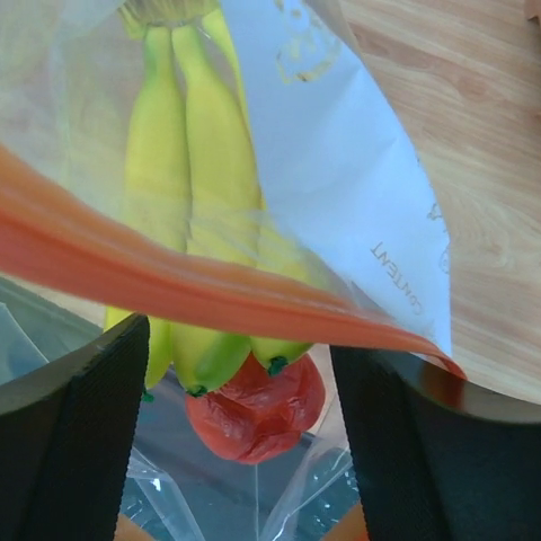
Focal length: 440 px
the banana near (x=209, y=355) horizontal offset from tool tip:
Left: 12 mm.
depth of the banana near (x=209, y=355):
167 mm.
